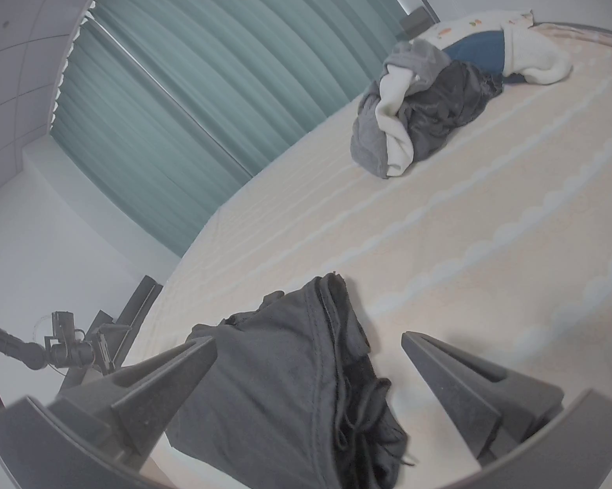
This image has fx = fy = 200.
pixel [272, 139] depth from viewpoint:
1.454 m
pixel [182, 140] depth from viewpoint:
1.443 m
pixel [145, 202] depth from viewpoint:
1.875 m
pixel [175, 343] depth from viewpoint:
0.408 m
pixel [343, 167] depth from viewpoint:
0.405 m
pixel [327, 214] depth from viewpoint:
0.321 m
